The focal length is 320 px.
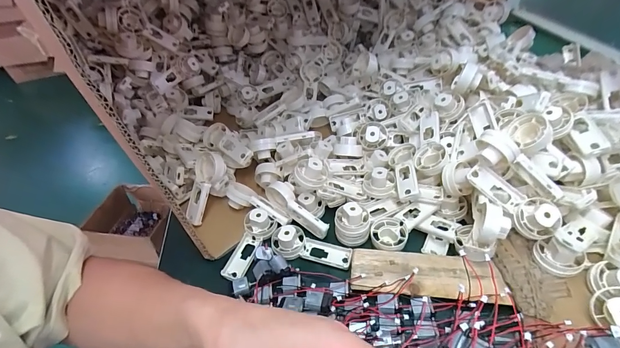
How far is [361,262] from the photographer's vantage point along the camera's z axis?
33.4cm

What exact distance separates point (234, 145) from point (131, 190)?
92.4 centimetres

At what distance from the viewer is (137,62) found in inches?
19.99

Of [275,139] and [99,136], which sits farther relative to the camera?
[99,136]

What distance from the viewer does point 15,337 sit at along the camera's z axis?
242 mm

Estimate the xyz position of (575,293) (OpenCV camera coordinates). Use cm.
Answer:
(23.9, 10.7, 28.6)

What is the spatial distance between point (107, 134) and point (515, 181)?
277.1 centimetres

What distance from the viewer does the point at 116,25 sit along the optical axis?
48.9 centimetres

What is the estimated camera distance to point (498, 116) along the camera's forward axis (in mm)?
374

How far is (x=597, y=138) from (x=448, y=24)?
32.0 centimetres

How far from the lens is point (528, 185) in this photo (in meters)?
0.347

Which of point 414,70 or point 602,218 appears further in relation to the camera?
point 414,70

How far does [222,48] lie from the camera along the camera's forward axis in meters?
0.615

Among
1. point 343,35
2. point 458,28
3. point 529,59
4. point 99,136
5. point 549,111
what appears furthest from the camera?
point 99,136

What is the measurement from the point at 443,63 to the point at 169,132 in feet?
1.345

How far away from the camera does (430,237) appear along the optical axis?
0.364 meters

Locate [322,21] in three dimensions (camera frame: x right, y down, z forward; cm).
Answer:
(2.5, -31.4, 65.6)

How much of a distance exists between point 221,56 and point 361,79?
0.935 feet

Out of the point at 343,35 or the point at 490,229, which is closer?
the point at 490,229

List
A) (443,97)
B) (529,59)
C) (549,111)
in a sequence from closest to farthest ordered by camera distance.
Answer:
1. (549,111)
2. (443,97)
3. (529,59)

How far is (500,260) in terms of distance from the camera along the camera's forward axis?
324 millimetres

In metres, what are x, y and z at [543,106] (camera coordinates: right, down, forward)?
(0.254, -0.074, 0.347)

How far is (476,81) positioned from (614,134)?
0.155 meters
